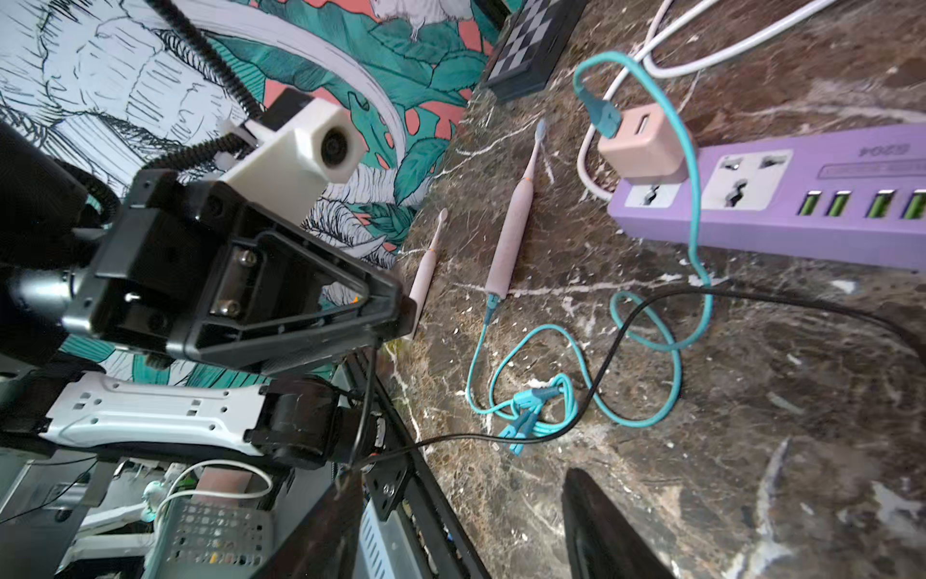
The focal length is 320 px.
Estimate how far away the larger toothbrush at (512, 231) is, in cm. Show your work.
Physical span ≈ 21.7 cm
Opposite edges: (490, 309), (544, 121)
Span in pixels = √((544 - 490)² + (309 - 121)²) = 196 px
Depth = focal length × physical span / span in pixels = 320 × 21.7 / 196 = 35.4 cm
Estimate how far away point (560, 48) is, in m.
0.436
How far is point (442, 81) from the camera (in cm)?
66.9
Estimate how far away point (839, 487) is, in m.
0.137
